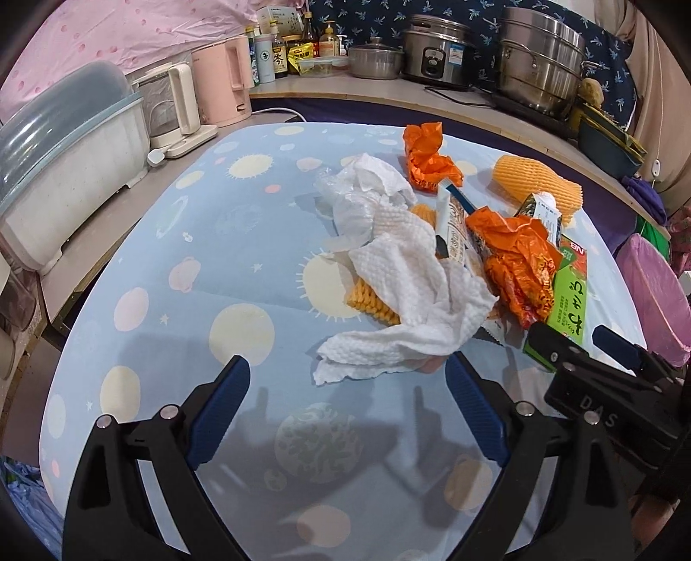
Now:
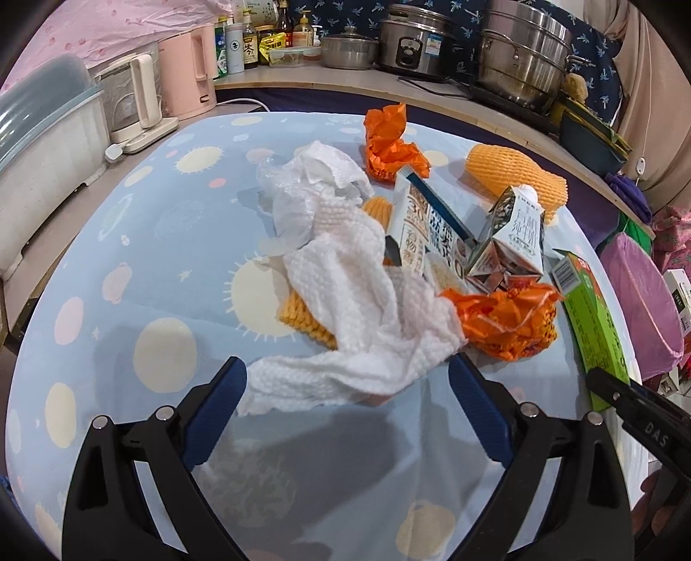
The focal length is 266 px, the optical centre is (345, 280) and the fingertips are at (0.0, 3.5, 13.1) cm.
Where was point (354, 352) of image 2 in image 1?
[414, 325]
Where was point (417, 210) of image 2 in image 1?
[457, 215]
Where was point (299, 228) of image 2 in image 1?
[361, 229]
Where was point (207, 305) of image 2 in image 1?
[281, 293]
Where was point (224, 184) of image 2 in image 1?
[279, 189]
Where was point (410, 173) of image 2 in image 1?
[449, 184]
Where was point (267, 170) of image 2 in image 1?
[327, 179]
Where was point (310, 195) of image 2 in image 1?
[367, 201]
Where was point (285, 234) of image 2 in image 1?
[348, 234]
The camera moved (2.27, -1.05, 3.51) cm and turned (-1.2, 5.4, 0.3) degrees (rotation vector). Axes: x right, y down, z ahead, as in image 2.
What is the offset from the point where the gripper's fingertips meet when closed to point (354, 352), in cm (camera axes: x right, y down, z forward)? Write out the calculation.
Match in image 1: (414, 325)
Lens distortion: small
Without the rotation = (414, 325) rotated by (1.2, -5.4, -0.3) degrees = (388, 318)
Shift in x = 388 − 354 = 34 px
Pixels from centre = 388 − 345 = 43 px
Depth = (focal length × move right − pixels from centre × move ahead) ÷ shift = (266 × 2.27 − 43 × 3.51) ÷ 34 = (603.82 − 150.93) ÷ 34 = 452.89 ÷ 34 = 13.3 cm
Right of the camera = (x − centre x) × depth ÷ focal length = (354 − 345) × 13.3 ÷ 266 = 0.5 cm
Down from the camera = (y − centre y) × depth ÷ focal length = (352 − 280) × 13.3 ÷ 266 = 3.6 cm
From the fingertips = (right, down, depth) − fingertips = (0.5, 3.6, 13.3) − (0.0, 3.5, 13.1) = (0.5, 0.1, 0.2) cm
Would the fingertips close on that exact spot? yes
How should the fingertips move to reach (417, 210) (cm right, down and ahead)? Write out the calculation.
Match in image 1: (457, 215)
Lens distortion: too large to triangulate
Depth ≈ 15.8 cm
Right of the camera ≈ 4.5 cm
Down from the camera ≈ -4.4 cm
From the fingertips = (right, down, depth) − fingertips = (4.5, -4.4, 15.8) − (0.0, 3.5, 13.1) = (4.5, -7.9, 2.7) cm
Would the fingertips close on that exact spot? no
